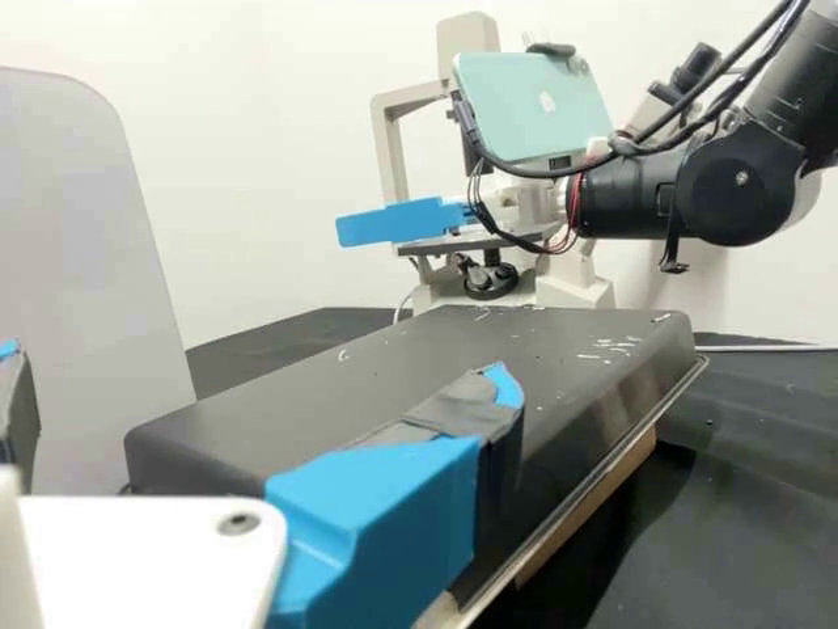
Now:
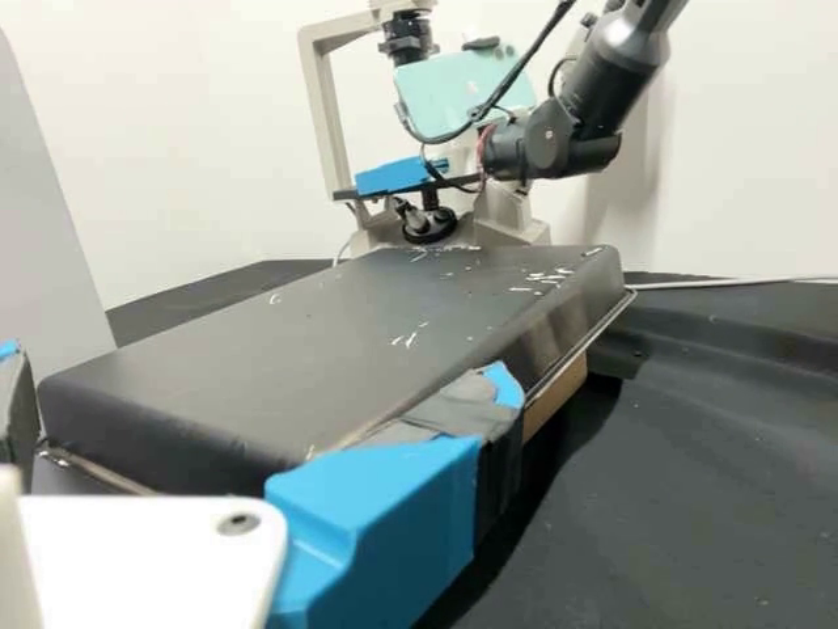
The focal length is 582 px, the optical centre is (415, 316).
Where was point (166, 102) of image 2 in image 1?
[244, 160]
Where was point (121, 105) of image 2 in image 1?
[203, 163]
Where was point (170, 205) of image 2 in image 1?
[242, 254]
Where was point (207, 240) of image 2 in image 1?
[274, 287]
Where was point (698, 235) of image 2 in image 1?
[771, 297]
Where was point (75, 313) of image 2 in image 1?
[162, 366]
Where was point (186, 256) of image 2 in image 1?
[254, 302]
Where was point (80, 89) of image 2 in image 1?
[168, 149]
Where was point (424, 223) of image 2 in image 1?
[486, 279]
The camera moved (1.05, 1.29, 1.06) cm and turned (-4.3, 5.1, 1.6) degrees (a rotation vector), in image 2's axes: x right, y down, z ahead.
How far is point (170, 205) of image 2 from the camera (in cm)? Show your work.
Same point in image 1: (242, 254)
Lens distortion: small
Without the rotation = (242, 254) rotated by (4.3, -5.1, -1.6) degrees = (179, 213)
Parallax in x = 179 - 170 = 9 px, too small to triangulate
Depth by eye ≈ 116.5 cm
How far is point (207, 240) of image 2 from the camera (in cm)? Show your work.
Same point in image 1: (274, 287)
Lens distortion: small
Without the rotation = (274, 287) rotated by (4.3, -5.1, -1.6) degrees = (215, 246)
Parallax in x = 215 - 207 = 8 px, too small to triangulate
Depth by eye ≈ 123.5 cm
